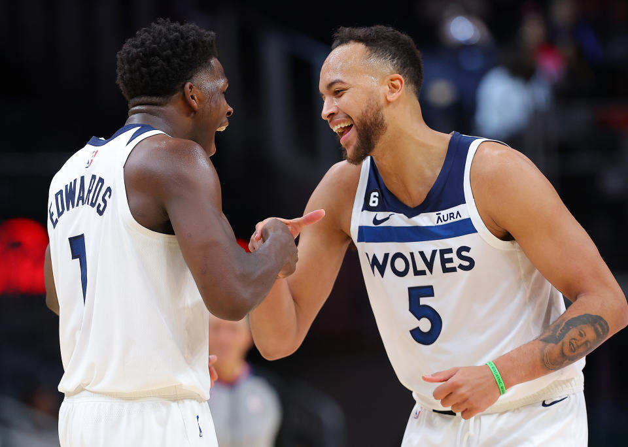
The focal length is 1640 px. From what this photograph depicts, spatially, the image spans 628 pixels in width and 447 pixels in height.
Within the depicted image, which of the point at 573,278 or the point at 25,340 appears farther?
the point at 25,340

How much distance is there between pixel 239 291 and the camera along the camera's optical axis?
16.5 feet

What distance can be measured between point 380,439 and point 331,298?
65.8 inches

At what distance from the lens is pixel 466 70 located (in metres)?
16.8

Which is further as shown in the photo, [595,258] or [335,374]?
[335,374]

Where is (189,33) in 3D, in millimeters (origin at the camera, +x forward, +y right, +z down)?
(5922, -450, -686)

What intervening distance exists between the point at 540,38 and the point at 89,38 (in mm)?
5697

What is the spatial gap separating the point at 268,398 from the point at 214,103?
572 centimetres

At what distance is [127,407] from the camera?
17.5 feet

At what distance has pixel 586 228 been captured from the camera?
15.8m

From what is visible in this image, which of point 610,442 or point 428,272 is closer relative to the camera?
point 428,272

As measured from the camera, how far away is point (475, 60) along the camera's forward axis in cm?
1709

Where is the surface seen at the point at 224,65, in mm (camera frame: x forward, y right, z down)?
(17016, -933, -1645)

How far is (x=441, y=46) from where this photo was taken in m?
19.7

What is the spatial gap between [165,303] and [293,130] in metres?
12.8

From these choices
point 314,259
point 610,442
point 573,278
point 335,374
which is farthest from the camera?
point 335,374

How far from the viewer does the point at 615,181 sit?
15.8 metres

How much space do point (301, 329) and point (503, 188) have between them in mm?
1397

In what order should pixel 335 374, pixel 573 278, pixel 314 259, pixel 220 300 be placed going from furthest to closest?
pixel 335 374
pixel 314 259
pixel 573 278
pixel 220 300

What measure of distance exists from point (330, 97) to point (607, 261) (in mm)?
9063

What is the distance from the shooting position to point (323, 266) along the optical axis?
744cm

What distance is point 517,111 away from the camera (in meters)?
16.2

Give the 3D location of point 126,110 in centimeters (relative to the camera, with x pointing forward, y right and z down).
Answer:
(1964, -224, -135)
